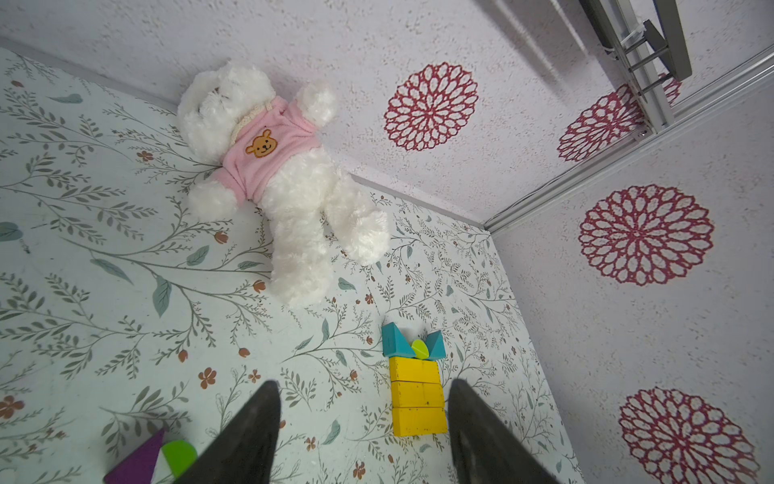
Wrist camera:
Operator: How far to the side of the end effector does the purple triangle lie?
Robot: left 6.9 inches
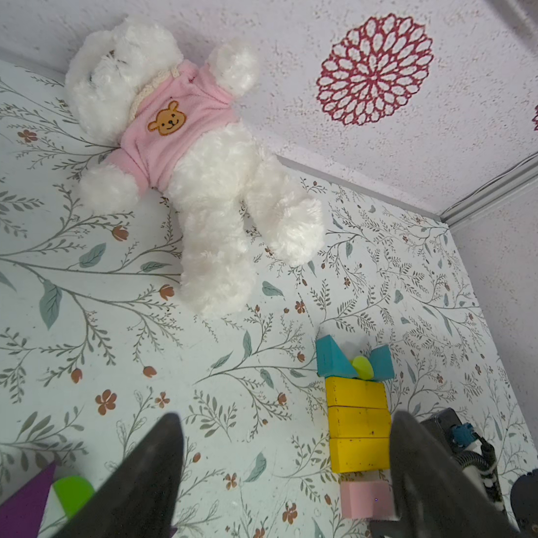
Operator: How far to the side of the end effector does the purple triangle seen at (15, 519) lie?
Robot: left 6.7 inches
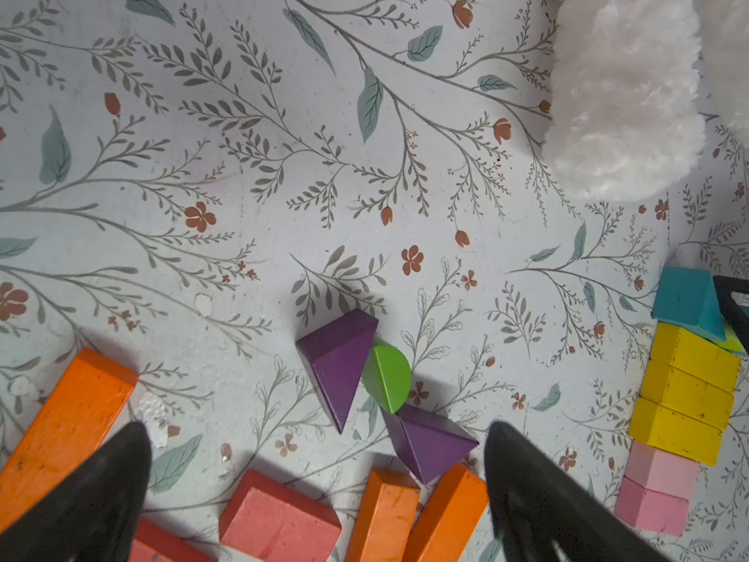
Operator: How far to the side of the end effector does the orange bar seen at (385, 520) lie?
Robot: right 1.4 inches
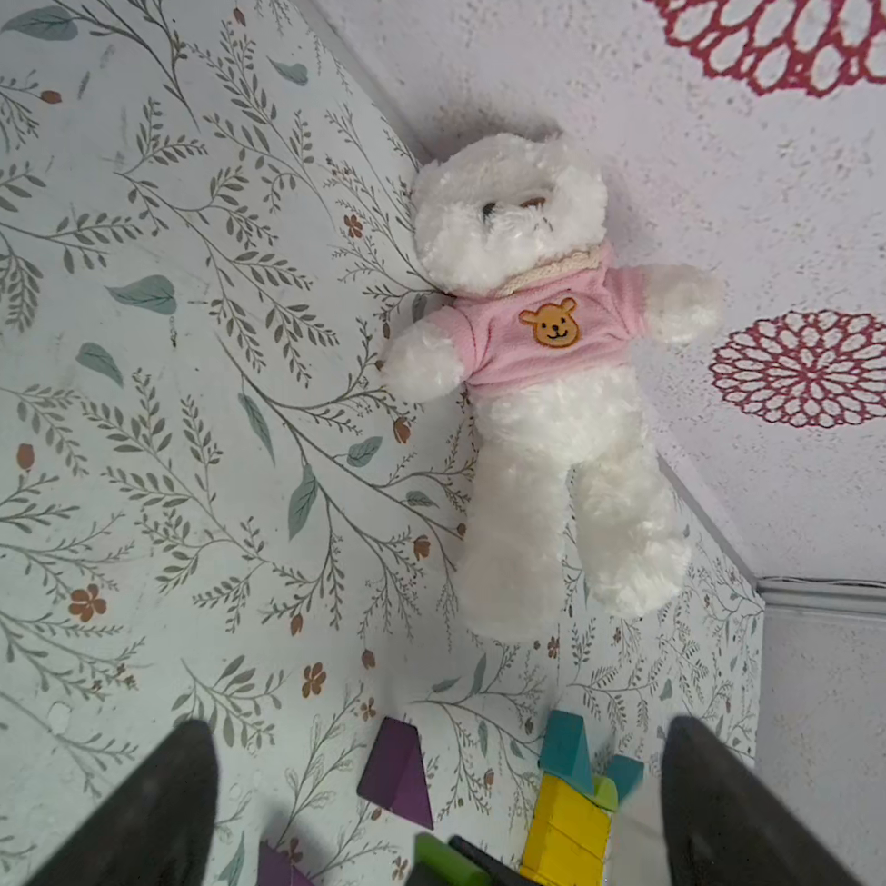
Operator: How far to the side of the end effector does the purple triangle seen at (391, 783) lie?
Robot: left 1.2 inches
